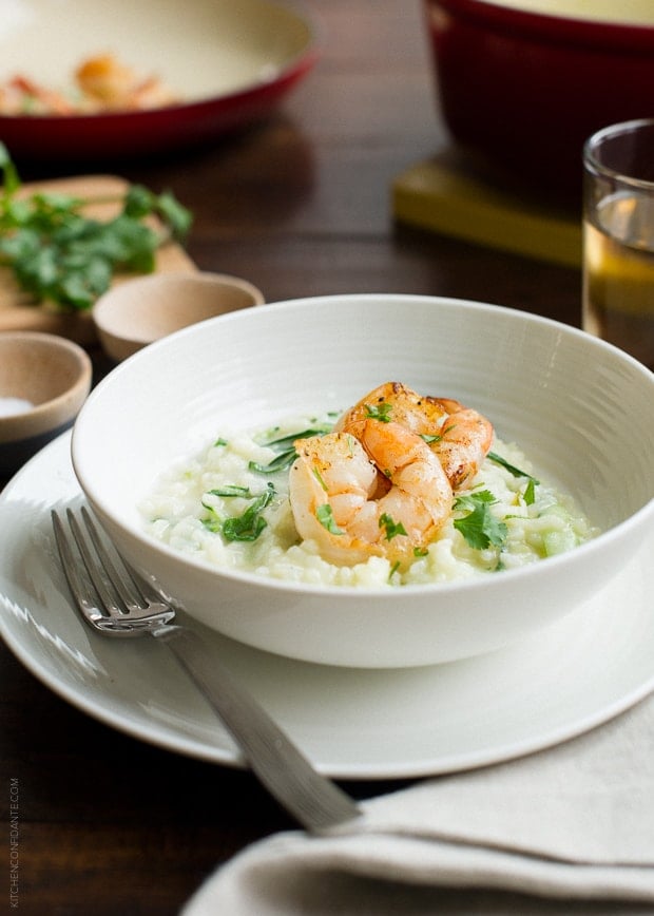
The true length of the small wooden bowl at (165, 307), not its pixel size, is 7.4 centimetres.
The longest side of the risotto is approximately 15.0 centimetres.
The estimated distance from the small wooden bowl at (165, 307) to the risotto at (270, 542) is 26.2 centimetres.
As for the small wooden bowl at (165, 307) and the silver fork, the farther away is the small wooden bowl.
A grasp on the seared shrimp at (369, 493) requires a jaw opening of about 5.2 centimetres.
